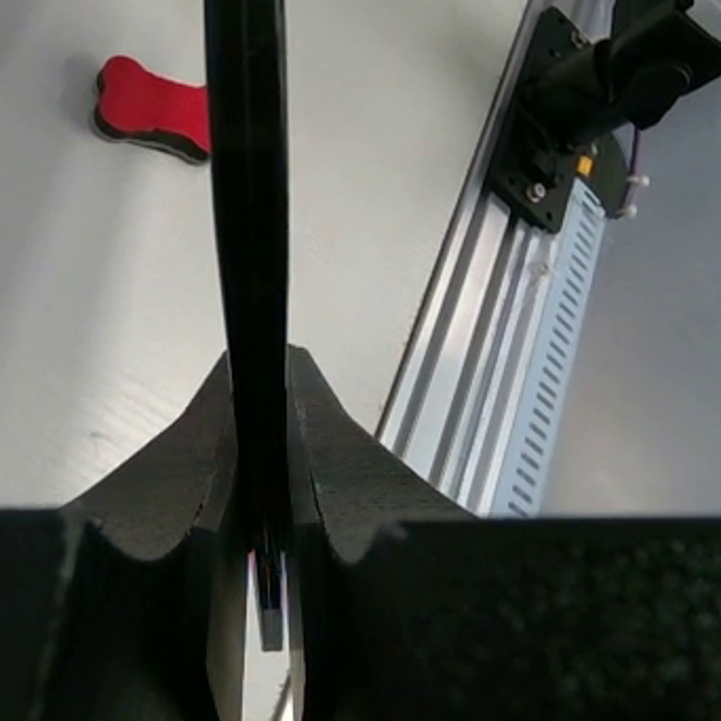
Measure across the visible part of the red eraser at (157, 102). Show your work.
True size ≈ 3.5 cm
Opposite edges: (146, 143), (164, 78)
Apparent size = √((164 − 146)² + (143 − 78)²) = 67 px
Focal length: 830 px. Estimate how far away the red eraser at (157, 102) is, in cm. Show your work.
Depth = focal length × true size / apparent size = 830 × 3.5 / 67 = 43.4 cm
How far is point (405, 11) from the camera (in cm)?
57.8
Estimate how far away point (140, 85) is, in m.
0.414
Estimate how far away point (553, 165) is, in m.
0.600
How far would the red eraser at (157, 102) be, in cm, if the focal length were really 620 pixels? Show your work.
Depth = focal length × true size / apparent size = 620 × 3.5 / 67 = 32.4 cm
